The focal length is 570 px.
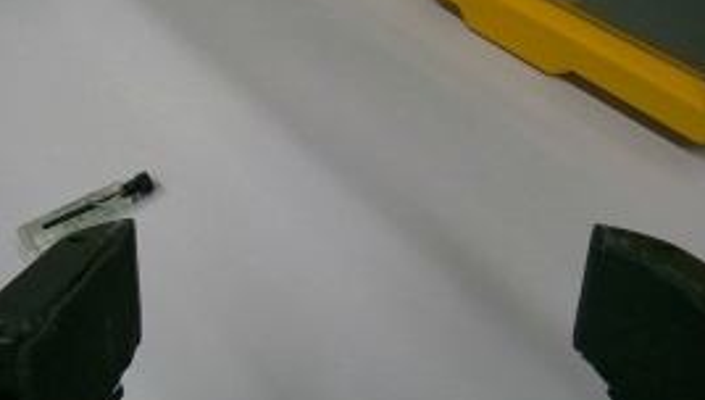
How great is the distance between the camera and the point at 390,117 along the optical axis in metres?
0.254

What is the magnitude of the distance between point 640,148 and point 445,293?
0.110 m

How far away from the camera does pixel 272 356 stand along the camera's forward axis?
0.184 meters

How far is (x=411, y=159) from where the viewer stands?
0.783 feet

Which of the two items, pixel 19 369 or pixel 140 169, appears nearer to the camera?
pixel 19 369

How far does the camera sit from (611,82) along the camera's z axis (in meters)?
0.252

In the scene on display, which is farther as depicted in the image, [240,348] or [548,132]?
[548,132]

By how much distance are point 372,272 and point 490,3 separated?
14.9 cm

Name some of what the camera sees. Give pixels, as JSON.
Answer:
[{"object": "vial", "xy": [85, 214]}]

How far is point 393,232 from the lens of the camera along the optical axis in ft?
0.708

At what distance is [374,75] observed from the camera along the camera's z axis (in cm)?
27.0

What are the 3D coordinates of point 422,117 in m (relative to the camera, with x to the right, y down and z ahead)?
(0.030, -0.036, 0.254)

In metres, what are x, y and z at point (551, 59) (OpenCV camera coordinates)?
(0.089, -0.063, 0.267)

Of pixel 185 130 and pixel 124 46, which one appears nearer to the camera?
pixel 185 130

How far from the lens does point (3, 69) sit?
0.268m

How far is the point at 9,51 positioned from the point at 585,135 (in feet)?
0.909

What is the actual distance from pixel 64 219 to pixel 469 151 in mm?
165

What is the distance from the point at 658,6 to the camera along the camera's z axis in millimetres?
236
